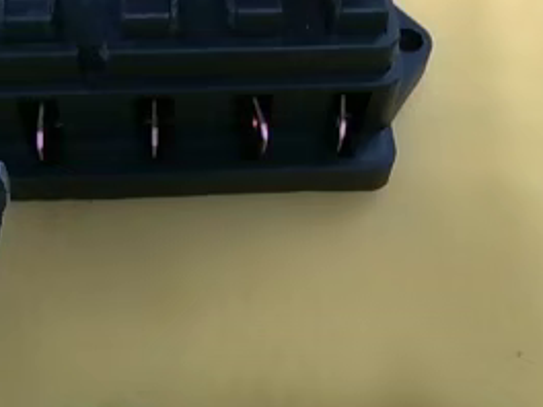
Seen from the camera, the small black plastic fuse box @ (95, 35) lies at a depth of 12 centimeters.
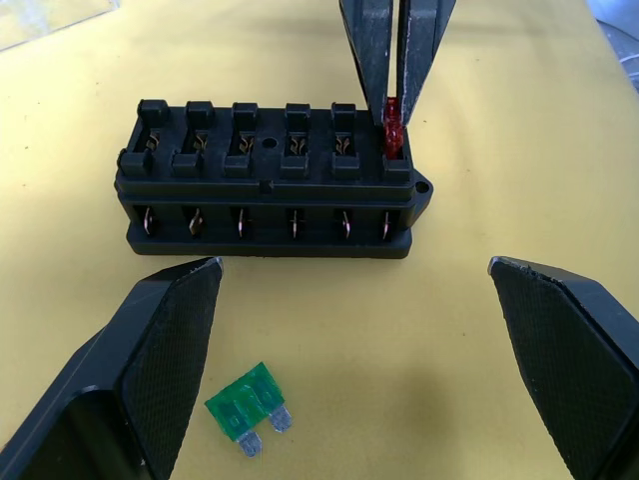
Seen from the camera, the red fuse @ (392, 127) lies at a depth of 12 centimeters.
